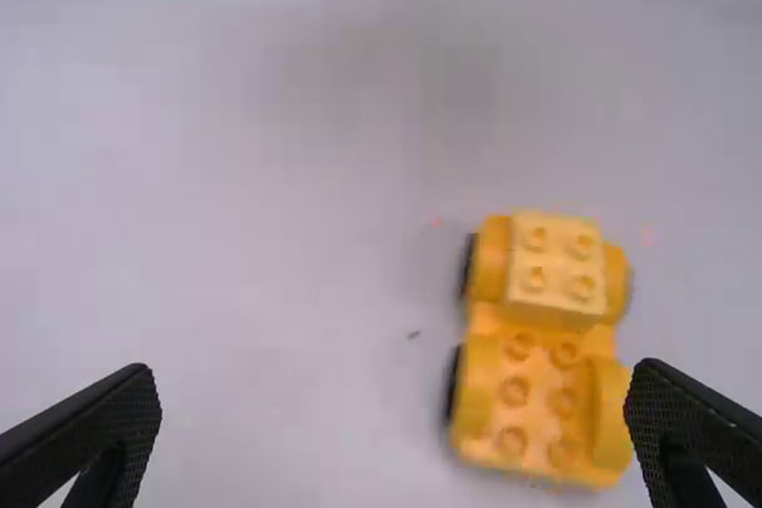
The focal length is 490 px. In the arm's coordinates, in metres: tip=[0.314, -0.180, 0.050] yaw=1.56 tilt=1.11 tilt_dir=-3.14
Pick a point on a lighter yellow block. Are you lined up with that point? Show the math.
Lighter yellow block: at (557, 269)
Spot straight below the gripper: (404, 469)
Error right in the image ≈ 0.052 m
Error up in the image ≈ 0.053 m
Image right, in the arm's axes = (cos(yaw), sin(yaw)) = (cos(1.56), sin(1.56)) = (0.011, 1.000)
Image up, in the arm's axes = (-sin(yaw), cos(yaw)) = (-1.000, 0.011)
Move = error right × image right + error up × image up = 0.052 × (0.011, 1.000) + 0.053 × (-1.000, 0.011) = (-0.052, 0.053) m
New position = tip + move = (0.314, -0.180) + (-0.052, 0.053) = (0.262, -0.127) m
Distance to move = √((-0.052)² + 0.053²) = 0.074 m
Lined up (within 0.02 m)? 0.074 ≥ 0.02, so no
